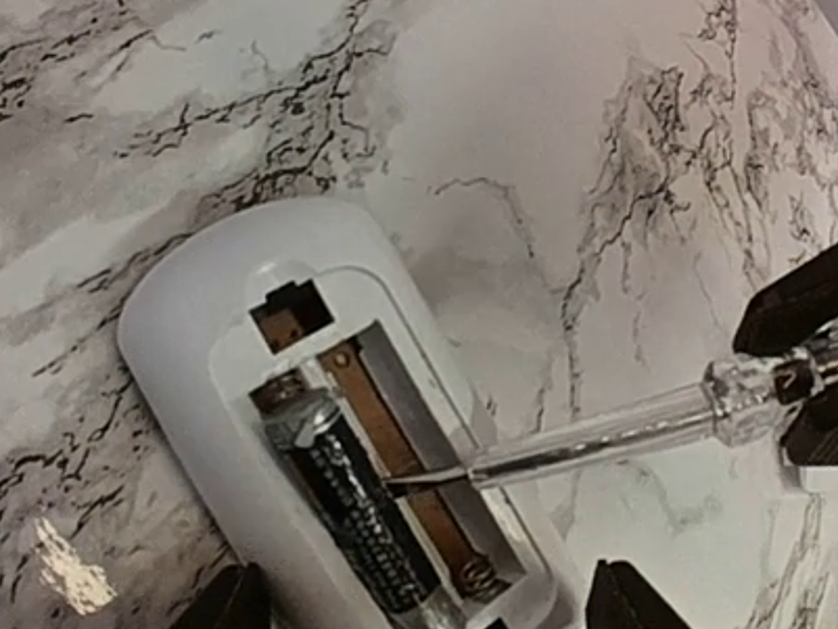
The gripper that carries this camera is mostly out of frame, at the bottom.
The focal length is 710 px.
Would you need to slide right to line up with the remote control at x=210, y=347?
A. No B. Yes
A
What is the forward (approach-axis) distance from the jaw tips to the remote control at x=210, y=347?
1.4cm
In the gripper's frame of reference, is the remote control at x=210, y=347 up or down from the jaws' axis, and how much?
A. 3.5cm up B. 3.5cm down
A
